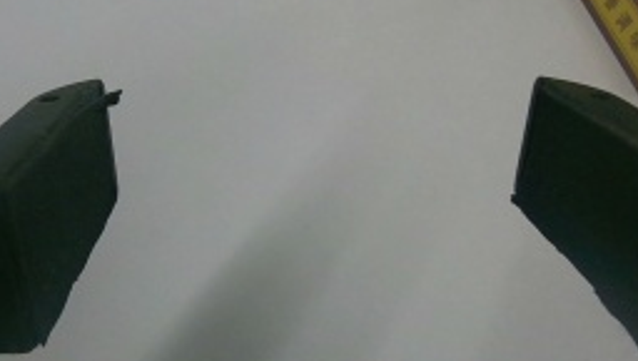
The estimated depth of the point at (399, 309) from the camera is 160 mm.
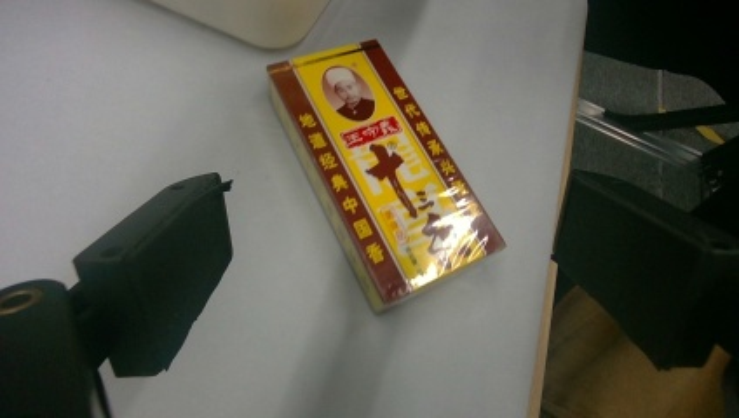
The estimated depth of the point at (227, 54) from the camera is 200 mm.
